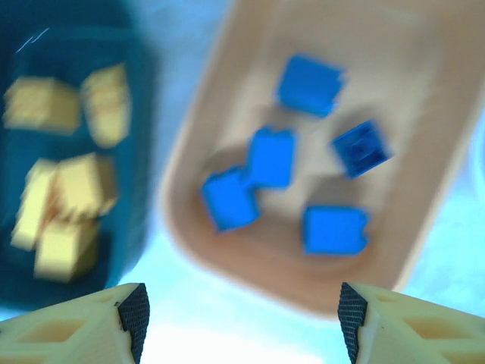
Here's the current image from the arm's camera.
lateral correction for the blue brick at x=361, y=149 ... right
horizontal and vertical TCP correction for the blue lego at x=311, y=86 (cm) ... right: 4.8, then up: 4.4
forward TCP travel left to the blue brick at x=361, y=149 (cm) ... 13.8
